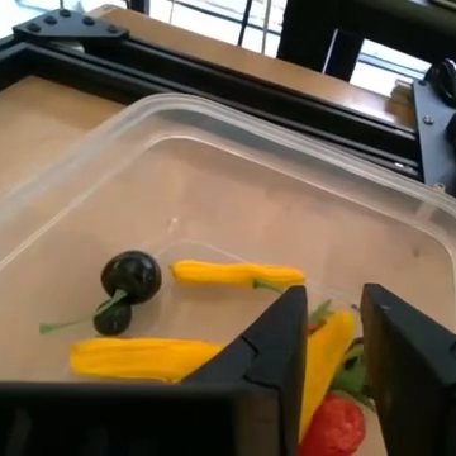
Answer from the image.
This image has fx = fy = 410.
The green stem located at (47, 327) left of the gripper?
a: Yes
b: No
-> a
Looking at the wrist feed, should the fingers be moved up or down to point at the green stem located at (47, 327)?
a: down
b: up
-> a
how far ahead along the gripper direction is the green stem located at (47, 327)
a: 5.3cm
b: 7.4cm
-> a
